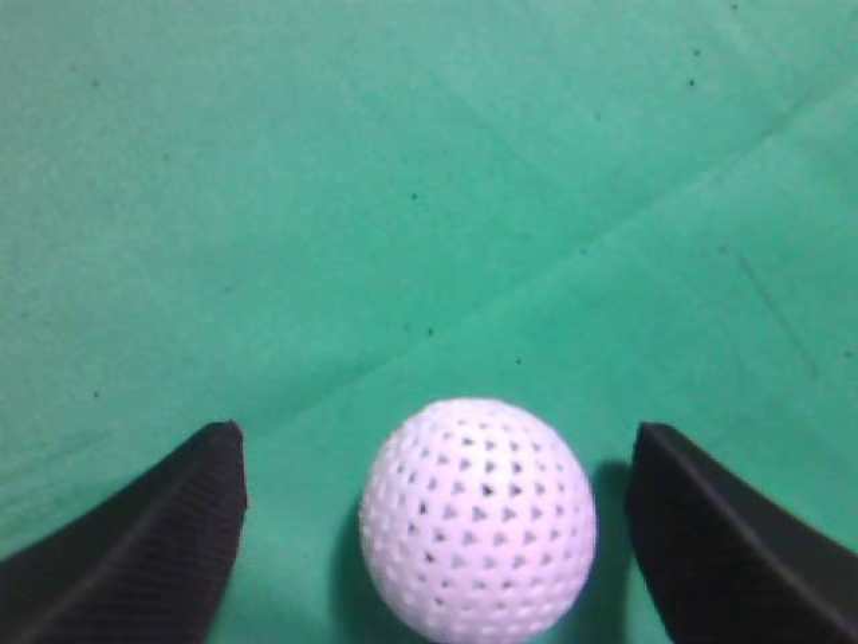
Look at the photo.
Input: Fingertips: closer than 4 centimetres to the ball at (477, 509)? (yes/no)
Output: yes
